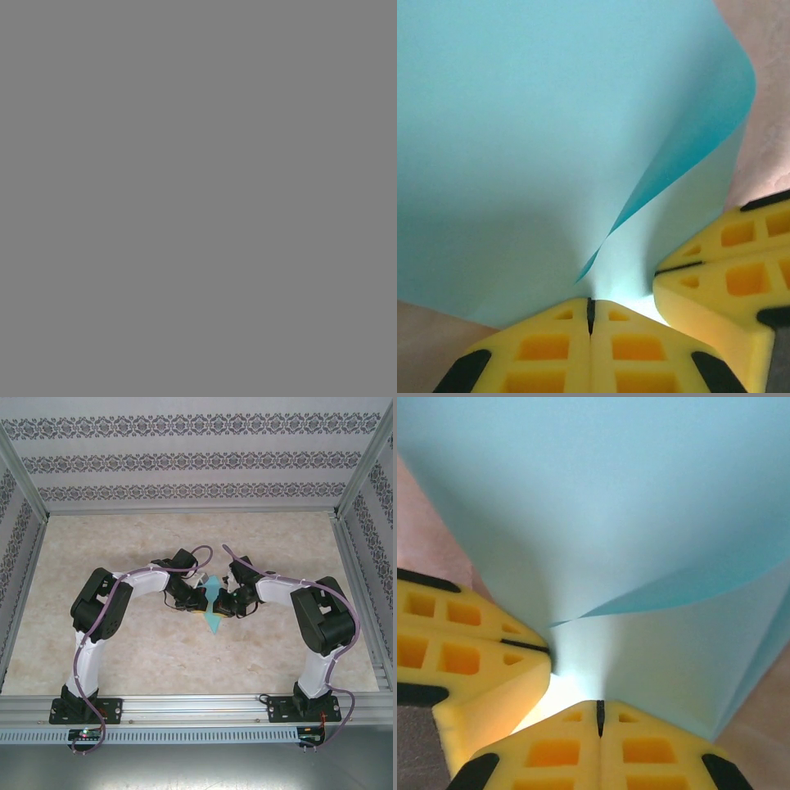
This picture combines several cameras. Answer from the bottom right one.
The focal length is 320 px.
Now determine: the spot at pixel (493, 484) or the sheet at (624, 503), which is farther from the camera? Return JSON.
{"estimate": "spot at pixel (493, 484)"}
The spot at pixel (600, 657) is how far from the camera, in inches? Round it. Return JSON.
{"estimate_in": 4}
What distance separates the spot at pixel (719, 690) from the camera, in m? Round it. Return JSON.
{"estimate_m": 0.07}
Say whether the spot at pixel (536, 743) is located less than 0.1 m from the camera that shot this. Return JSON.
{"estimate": true}
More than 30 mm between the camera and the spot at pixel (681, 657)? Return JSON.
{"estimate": true}
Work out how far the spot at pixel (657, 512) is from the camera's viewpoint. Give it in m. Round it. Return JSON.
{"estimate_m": 0.06}
